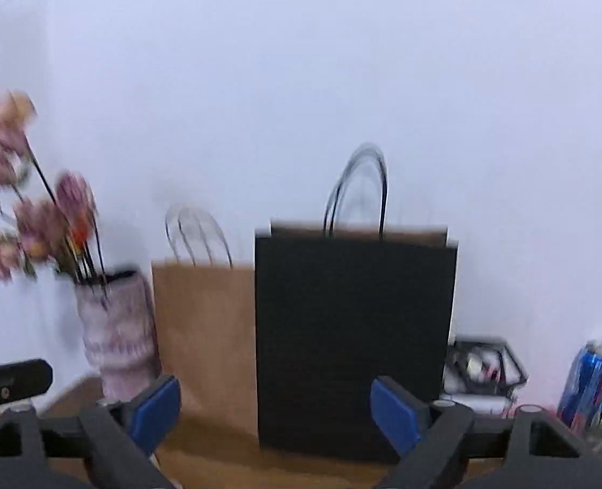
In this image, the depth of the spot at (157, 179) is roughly 63.6 centimeters.
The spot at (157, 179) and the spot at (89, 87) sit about 24.5 centimeters from each other.
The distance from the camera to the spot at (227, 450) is 54.5 centimeters.
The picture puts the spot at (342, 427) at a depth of 51.4 centimeters.
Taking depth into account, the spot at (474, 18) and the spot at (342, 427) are 61.1 centimeters apart.
